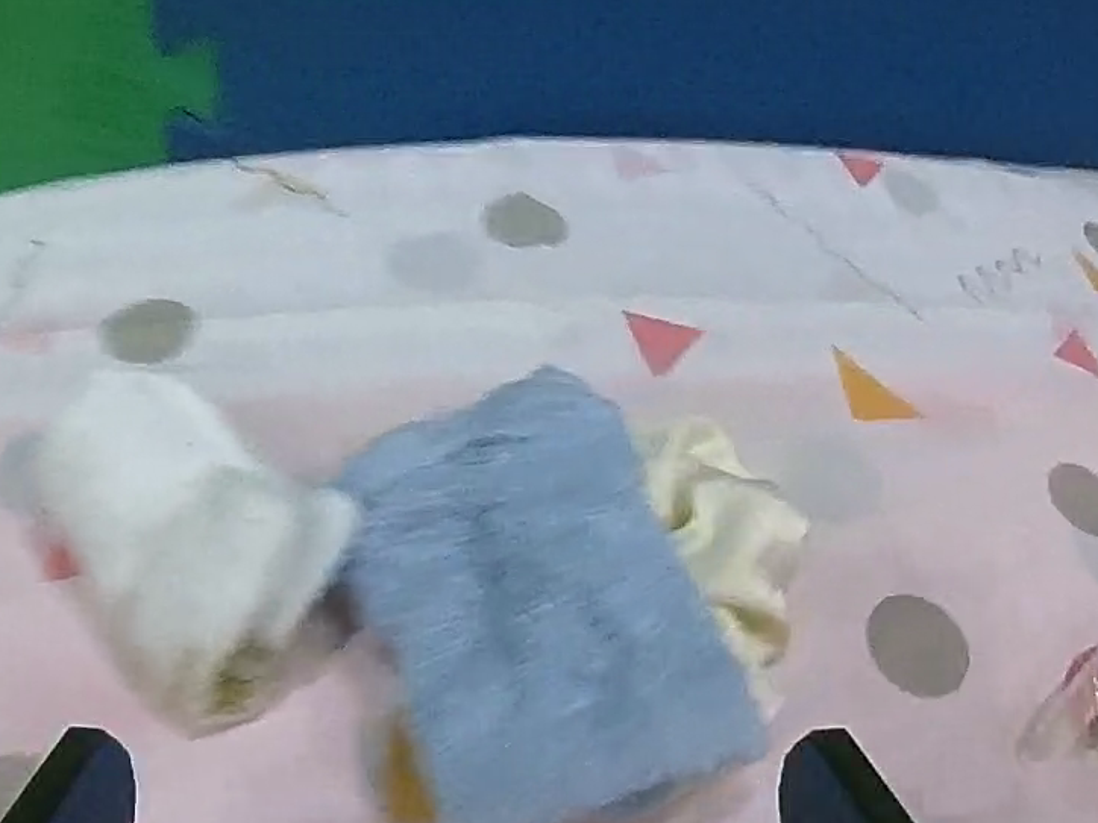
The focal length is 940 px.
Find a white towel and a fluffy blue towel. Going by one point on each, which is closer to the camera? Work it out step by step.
White towel: pixel (205, 555), depth ≈ 18.8 cm
Fluffy blue towel: pixel (567, 672), depth ≈ 16.5 cm
Compare the depths: 16.5 < 18.8
Closer to the camera: fluffy blue towel
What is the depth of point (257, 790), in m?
0.20
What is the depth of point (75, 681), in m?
0.21
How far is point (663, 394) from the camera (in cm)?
28.5
